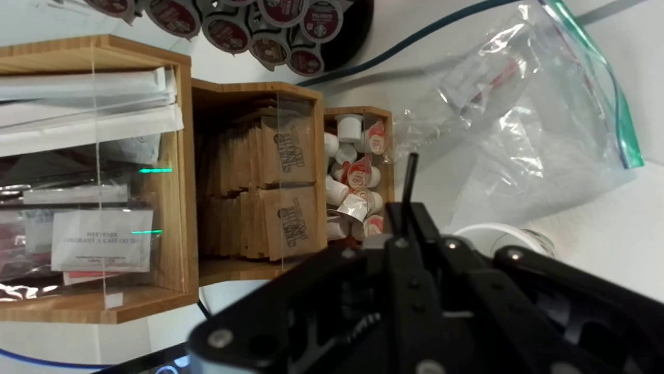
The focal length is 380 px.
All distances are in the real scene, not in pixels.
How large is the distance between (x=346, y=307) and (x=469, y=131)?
12.98 inches

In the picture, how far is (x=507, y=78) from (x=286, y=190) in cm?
24.4

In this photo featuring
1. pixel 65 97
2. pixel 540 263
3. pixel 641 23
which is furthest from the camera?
pixel 641 23

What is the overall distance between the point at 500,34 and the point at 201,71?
0.552 meters

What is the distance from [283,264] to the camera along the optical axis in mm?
335

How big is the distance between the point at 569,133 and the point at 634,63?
73 millimetres

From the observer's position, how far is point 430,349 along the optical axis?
2.89 inches

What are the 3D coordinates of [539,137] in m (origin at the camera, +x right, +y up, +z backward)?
(0.195, 0.048, -0.362)

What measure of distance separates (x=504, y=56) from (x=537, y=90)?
0.048 metres

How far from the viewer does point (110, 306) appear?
228 mm

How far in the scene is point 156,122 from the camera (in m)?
0.255

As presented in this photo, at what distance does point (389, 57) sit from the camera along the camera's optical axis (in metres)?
0.452

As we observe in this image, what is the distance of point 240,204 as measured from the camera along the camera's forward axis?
0.371 metres

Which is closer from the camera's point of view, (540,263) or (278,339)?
(278,339)

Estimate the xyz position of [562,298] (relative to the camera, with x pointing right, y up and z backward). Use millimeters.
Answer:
(62, -30, -105)

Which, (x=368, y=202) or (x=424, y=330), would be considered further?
(x=368, y=202)

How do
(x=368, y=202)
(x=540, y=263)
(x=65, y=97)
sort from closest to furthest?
(x=540, y=263), (x=65, y=97), (x=368, y=202)

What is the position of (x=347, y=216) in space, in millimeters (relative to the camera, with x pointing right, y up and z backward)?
(14, -32, -431)

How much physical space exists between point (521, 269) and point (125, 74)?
258 millimetres

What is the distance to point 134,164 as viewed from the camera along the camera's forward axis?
0.285 m

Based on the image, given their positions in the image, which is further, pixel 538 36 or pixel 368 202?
pixel 368 202

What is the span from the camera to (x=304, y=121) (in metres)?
0.359

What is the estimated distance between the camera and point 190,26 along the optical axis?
13.84 inches
